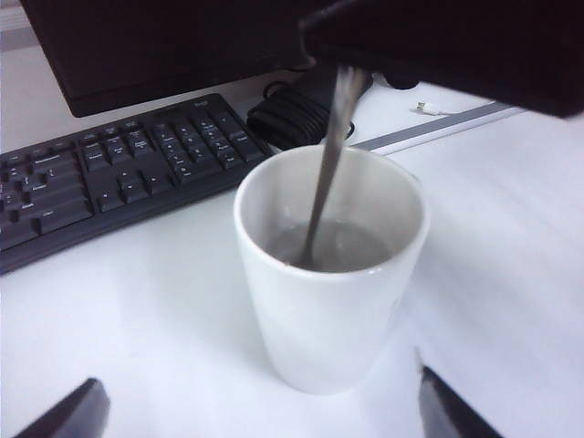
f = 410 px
How far off is pixel (x=554, y=369) from the keyboard seen at (x=100, y=173) in cm? No need to be exact. -> roughly 35cm
Now find how far pixel (x=263, y=160) is from pixel (x=316, y=296). Answer in cm. No need to be exact. -> It's about 22cm.
What's the spatial distance between pixel (x=6, y=87) and pixel (x=291, y=351) in cm? No need to be exact. -> About 48cm, straight-line.
what depth is the keyboard seen at (x=100, y=173) at
Answer in cm. No need to be exact. -> The depth is 34cm.
depth from camera for pixel (x=316, y=296)
Answer in cm. No need to be exact. -> Pixel (x=316, y=296) sits about 16cm away.
Checking: how far is pixel (x=322, y=358) from my camera right now in cm? No need to be exact. -> Pixel (x=322, y=358) sits about 20cm away.
